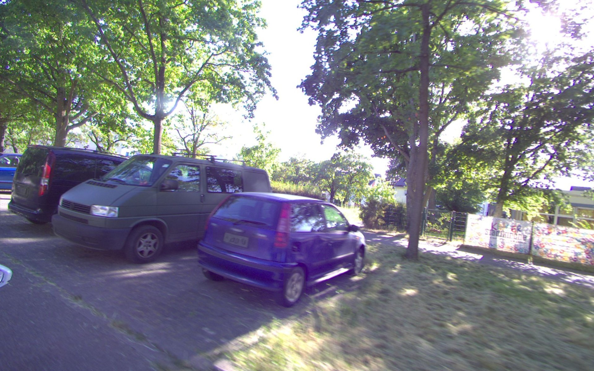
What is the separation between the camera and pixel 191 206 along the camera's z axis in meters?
5.89

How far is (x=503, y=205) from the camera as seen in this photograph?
1465cm

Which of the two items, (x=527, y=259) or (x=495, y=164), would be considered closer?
(x=527, y=259)

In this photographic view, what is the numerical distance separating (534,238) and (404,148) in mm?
7941

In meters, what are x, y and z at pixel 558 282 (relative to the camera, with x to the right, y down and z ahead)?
(6.66, 2.18, 7.81)

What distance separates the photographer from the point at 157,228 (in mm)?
5627

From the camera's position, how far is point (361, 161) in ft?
199

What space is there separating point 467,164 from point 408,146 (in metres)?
3.27

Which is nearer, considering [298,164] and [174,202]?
[174,202]

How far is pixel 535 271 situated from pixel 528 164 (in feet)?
17.2

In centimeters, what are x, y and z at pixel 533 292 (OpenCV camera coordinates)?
(480, 195, 624)

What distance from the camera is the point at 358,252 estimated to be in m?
6.00

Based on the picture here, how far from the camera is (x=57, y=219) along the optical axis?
5.10 meters

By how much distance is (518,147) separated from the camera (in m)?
11.9

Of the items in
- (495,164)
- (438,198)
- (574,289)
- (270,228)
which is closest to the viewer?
(270,228)

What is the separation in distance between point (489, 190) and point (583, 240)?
4501mm

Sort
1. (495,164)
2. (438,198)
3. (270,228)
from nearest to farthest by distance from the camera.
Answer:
1. (270,228)
2. (495,164)
3. (438,198)

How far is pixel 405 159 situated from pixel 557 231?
26.3 ft

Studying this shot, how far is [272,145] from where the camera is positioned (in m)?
19.5

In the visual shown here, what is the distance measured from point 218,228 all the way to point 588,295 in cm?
819

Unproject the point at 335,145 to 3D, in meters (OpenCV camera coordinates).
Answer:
(2.72, -3.40, 22.28)

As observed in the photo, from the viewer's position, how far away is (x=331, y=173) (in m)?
58.2

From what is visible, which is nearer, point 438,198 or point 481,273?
point 481,273
